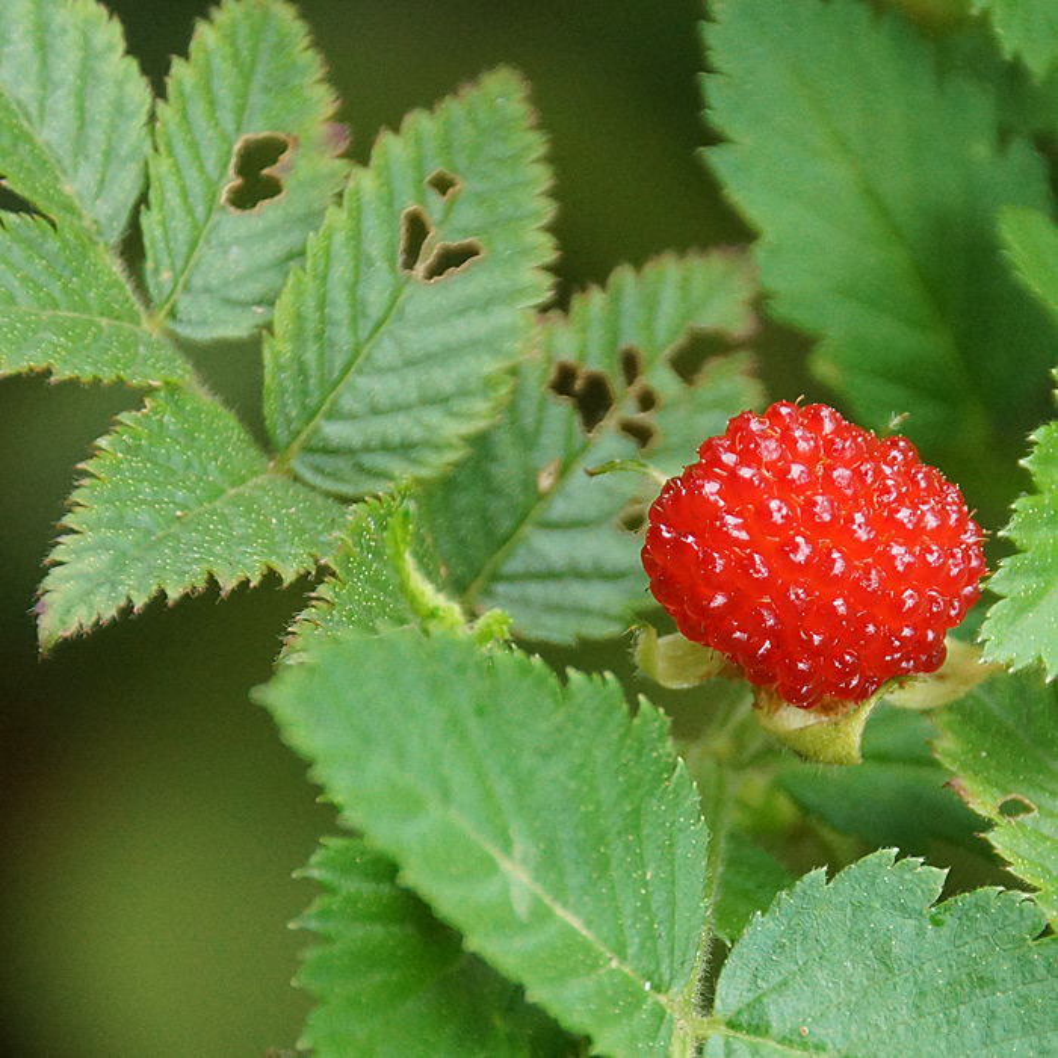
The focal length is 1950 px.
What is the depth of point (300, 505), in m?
0.107
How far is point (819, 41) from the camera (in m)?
0.121
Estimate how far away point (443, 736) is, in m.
0.084
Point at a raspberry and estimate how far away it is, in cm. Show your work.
Location: (812, 555)
Edges: (652, 510), (975, 600)
Size in the image = √((975 - 652)² + (600 - 510)²) = 335 px
Actual size ≈ 1.7 cm
Depth = focal length · actual size / size in the image = 1950 · 1.7 / 335 = 9.9 cm
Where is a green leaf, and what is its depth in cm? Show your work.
Location: (410, 296)
Edges: (322, 487), (516, 76)
Size in the image = √((516 - 322)² + (487 - 76)²) = 454 px
Actual size ≈ 2.6 cm
Depth = focal length · actual size / size in the image = 1950 · 2.6 / 454 = 11.2 cm
